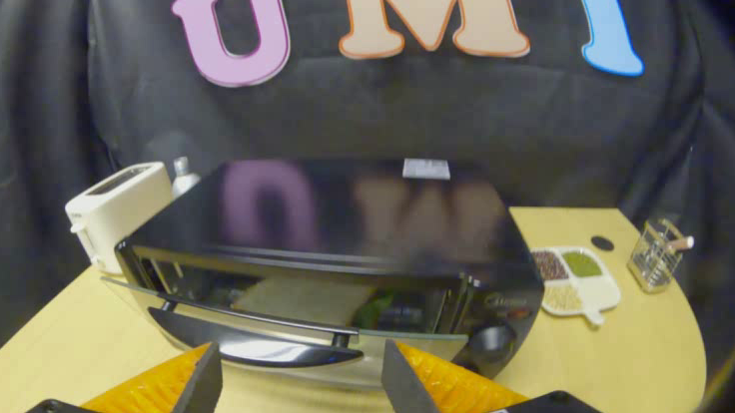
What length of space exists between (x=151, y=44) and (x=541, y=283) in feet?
3.011

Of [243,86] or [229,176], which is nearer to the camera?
[229,176]

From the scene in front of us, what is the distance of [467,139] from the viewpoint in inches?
25.46

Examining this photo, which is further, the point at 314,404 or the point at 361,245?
the point at 314,404

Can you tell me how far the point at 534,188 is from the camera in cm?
67.8

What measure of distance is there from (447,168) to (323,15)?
0.445 meters

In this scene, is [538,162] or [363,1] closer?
[363,1]

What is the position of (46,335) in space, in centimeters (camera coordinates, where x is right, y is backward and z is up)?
(-47.3, -27.2, -22.6)

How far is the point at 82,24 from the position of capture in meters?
0.482

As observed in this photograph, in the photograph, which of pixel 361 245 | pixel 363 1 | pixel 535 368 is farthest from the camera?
pixel 363 1

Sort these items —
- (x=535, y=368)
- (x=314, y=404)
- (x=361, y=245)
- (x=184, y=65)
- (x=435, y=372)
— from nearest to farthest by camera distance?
1. (x=435, y=372)
2. (x=361, y=245)
3. (x=314, y=404)
4. (x=535, y=368)
5. (x=184, y=65)

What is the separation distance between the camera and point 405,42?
0.547 meters

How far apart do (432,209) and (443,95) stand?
43.4cm

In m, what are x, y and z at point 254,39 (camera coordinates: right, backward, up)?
(-0.221, -0.584, 0.416)

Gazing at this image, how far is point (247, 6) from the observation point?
0.536 meters

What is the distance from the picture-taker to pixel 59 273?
1.787 feet

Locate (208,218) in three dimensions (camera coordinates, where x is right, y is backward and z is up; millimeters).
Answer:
(-137, -259, -12)

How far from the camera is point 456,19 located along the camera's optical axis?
50.2 centimetres

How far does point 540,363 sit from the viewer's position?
30.5cm

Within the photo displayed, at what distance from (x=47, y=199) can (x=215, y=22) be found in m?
0.642

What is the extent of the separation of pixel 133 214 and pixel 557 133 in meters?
0.841

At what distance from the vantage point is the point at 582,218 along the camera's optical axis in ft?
2.102

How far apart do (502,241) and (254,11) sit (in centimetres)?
67.4
